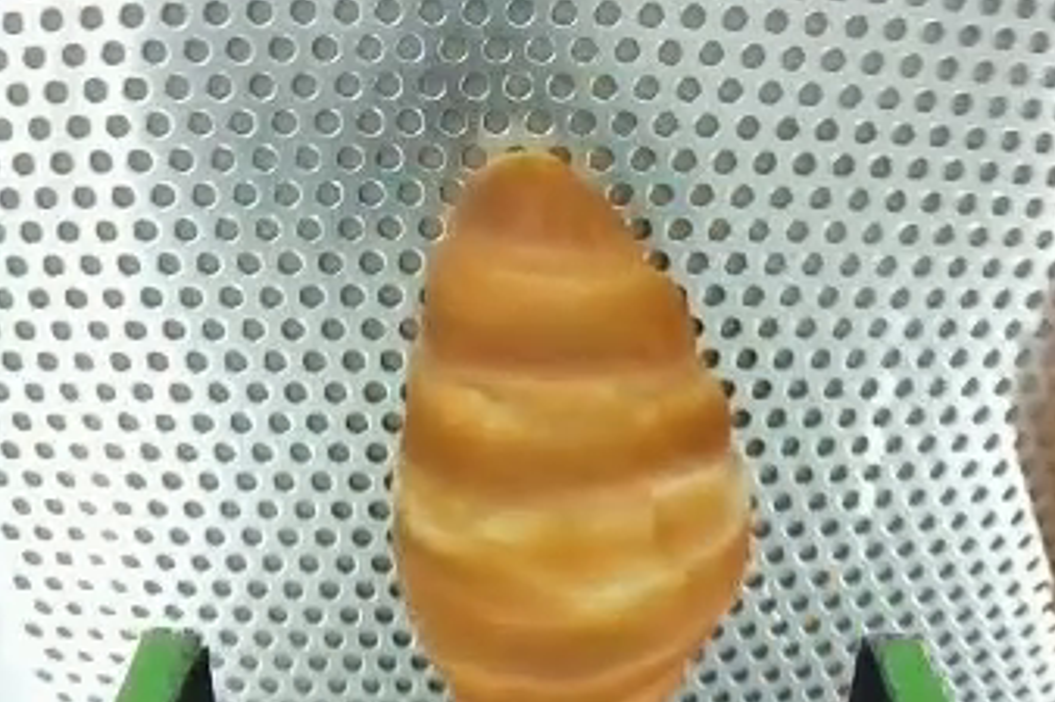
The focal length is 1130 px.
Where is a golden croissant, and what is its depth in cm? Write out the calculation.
Pixel: (569, 500)
Opposite edges: (397, 483), (744, 483)
Apparent span = 744 − 397 = 347 px
Real span ≈ 6.4 cm
Depth = focal length × real span / apparent span = 1130 × 6.4 / 347 = 20.8 cm
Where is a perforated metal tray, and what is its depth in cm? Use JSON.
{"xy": [166, 35], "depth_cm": 19.8}
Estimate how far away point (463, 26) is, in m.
0.20
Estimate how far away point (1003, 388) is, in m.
0.24
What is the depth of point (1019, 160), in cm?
21.9
